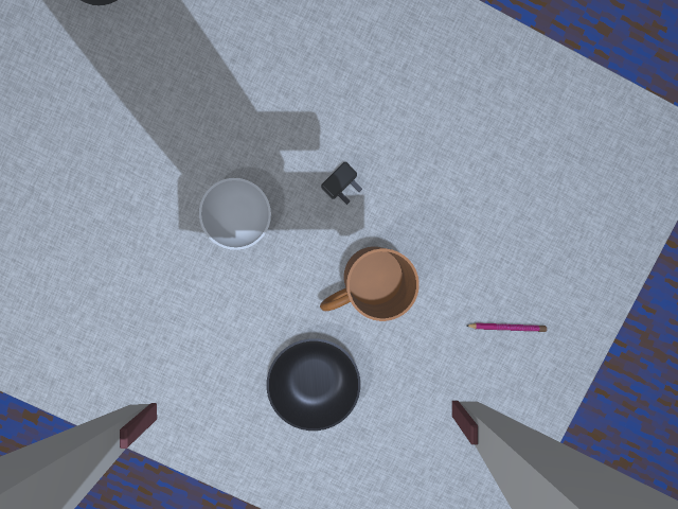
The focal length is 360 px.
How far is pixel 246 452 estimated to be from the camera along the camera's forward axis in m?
0.48

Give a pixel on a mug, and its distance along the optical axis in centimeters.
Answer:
(377, 284), 46.7 centimeters

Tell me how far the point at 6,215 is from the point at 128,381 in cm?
26.3

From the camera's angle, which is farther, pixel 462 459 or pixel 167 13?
pixel 462 459

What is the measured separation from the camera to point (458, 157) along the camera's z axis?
46.5cm

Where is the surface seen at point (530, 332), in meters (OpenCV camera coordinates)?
(0.258, 0.105, 0.479)

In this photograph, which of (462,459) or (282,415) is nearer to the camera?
(282,415)

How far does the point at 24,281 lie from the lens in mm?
460

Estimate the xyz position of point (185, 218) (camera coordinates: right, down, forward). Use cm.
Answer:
(-19.9, -4.6, 46.1)

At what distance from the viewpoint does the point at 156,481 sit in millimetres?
1430

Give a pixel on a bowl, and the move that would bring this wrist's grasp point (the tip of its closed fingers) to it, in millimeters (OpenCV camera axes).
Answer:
(313, 384), offset (-24, 123, 359)

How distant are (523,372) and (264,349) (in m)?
0.35

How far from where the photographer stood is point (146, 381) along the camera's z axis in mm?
470

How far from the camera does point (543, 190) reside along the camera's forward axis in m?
0.47

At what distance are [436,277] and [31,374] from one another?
55.0cm

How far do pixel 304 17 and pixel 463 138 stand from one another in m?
0.26

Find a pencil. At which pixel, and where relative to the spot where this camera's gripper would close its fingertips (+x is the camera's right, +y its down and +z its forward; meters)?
(509, 327), offset (0.236, 0.047, 0.357)

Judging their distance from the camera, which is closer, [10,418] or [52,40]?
[52,40]

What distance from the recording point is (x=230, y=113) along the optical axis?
1.493 ft

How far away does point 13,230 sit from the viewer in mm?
456

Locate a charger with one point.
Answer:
(340, 182)
